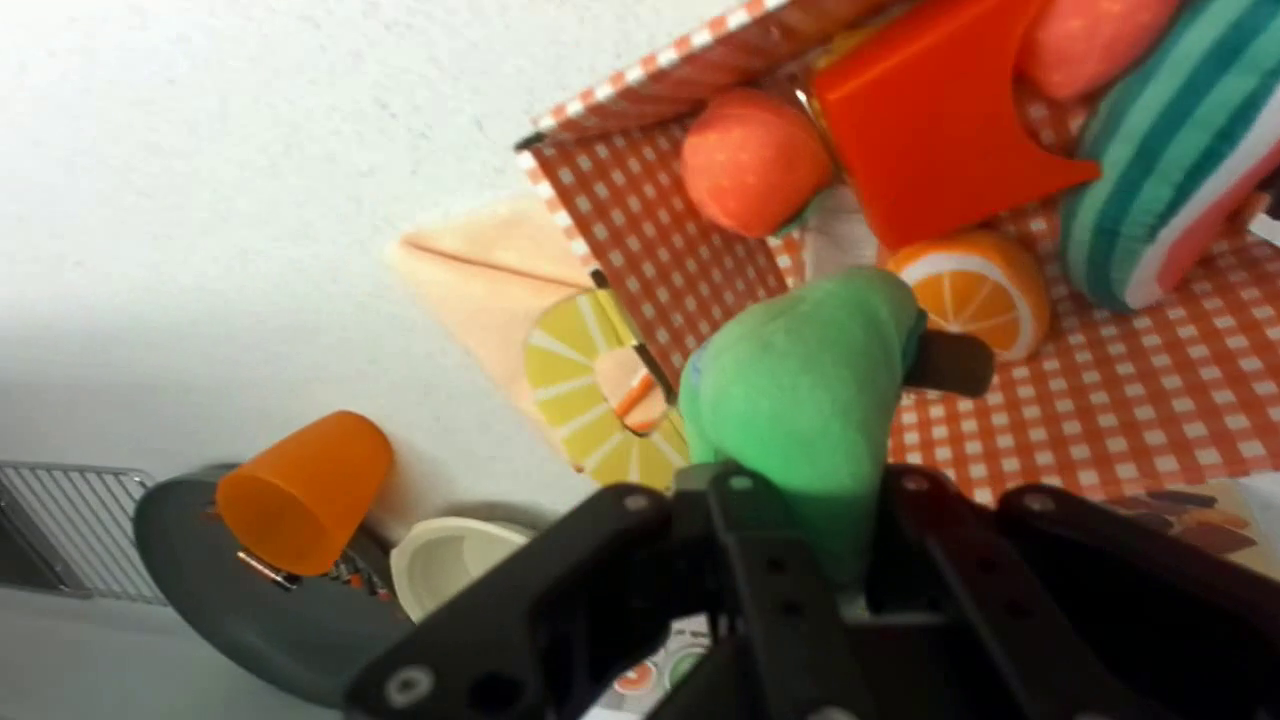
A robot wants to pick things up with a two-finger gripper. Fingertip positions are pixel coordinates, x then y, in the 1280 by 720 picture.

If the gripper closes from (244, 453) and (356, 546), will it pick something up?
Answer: Yes

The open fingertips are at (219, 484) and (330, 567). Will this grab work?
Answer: No

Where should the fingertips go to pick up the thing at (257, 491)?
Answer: [[255, 439], [370, 534]]

